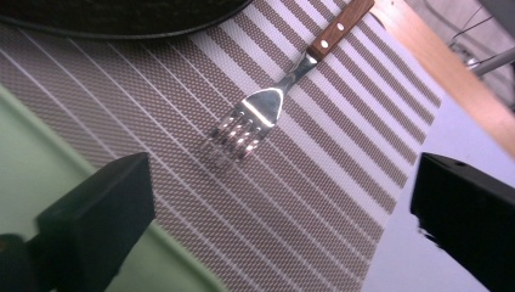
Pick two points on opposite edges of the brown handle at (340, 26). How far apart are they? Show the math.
Real span ≈ 1.6 cm
Opposite edges: (333, 19), (348, 33)
Span in pixels = √((348 - 333)² + (33 - 19)²) = 21 px
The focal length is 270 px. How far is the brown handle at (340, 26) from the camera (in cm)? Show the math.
Depth = focal length · real span / span in pixels = 270 · 1.6 / 21 = 20.6 cm
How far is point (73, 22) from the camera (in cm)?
11.5
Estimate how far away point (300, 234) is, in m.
0.14
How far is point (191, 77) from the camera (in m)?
0.15
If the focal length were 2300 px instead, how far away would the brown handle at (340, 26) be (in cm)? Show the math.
Depth = focal length · real span / span in pixels = 2300 · 1.6 / 21 = 175.2 cm
